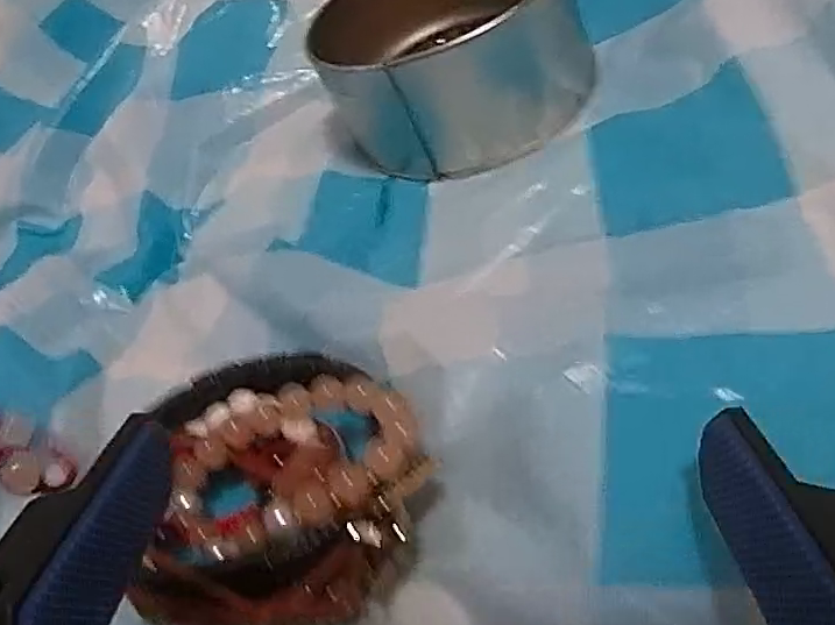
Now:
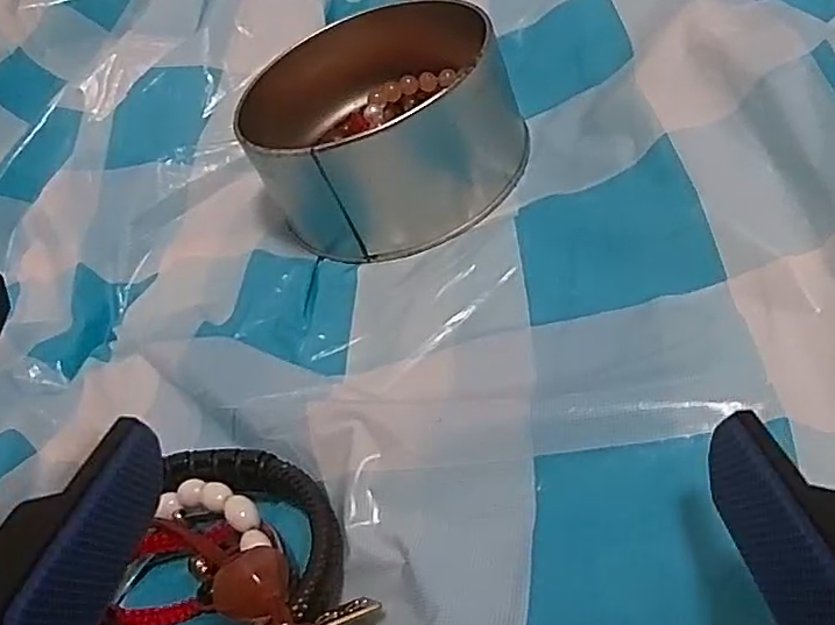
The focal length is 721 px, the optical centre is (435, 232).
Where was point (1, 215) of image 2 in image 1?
[64, 149]
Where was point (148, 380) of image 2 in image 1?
[216, 297]
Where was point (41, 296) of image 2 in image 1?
[106, 222]
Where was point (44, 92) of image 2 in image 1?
[104, 32]
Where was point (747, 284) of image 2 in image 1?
[815, 199]
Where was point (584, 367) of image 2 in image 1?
[658, 274]
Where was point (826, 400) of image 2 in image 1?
out of view
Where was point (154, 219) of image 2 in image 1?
[221, 145]
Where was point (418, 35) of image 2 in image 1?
out of view
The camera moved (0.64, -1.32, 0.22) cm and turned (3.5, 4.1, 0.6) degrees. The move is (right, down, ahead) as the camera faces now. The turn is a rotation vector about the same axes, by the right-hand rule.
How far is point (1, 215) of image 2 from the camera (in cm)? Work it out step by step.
Match in image 1: (64, 149)
Lens distortion: too large to triangulate
Depth by eye ≈ 34.2 cm
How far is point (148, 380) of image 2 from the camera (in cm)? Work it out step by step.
Match in image 1: (216, 297)
Lens distortion: too large to triangulate
Depth by eye ≈ 23.2 cm
